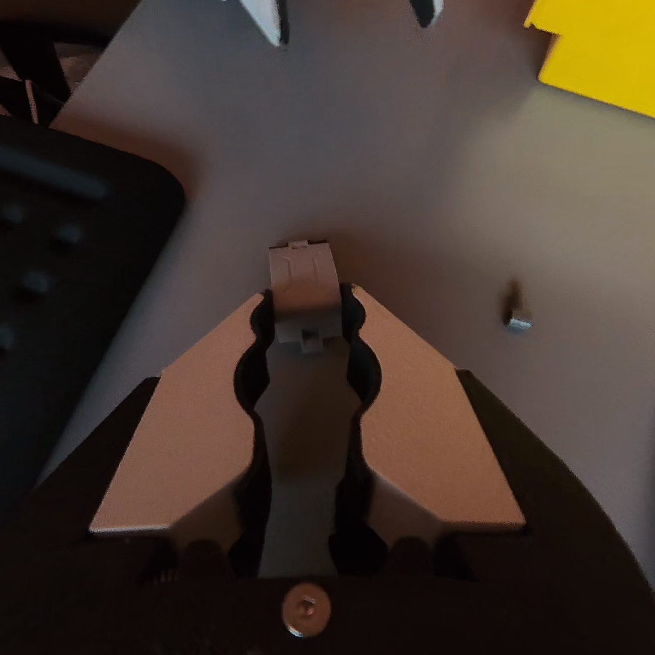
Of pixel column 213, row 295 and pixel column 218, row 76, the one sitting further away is pixel column 218, row 76.
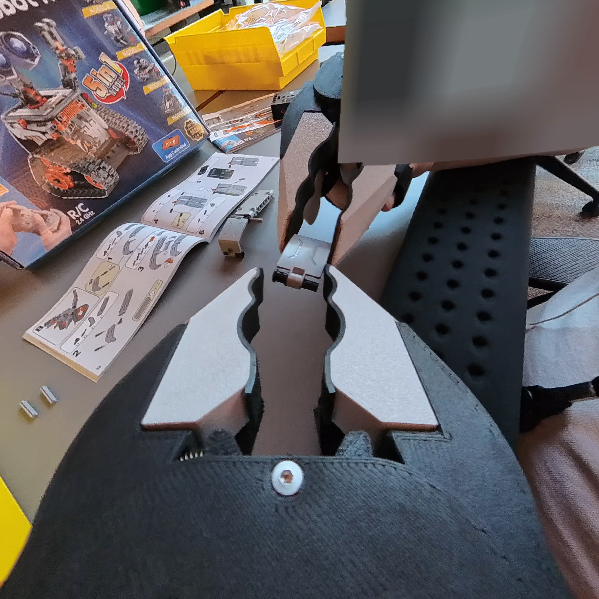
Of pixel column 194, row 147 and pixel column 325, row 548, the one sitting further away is pixel column 194, row 147.
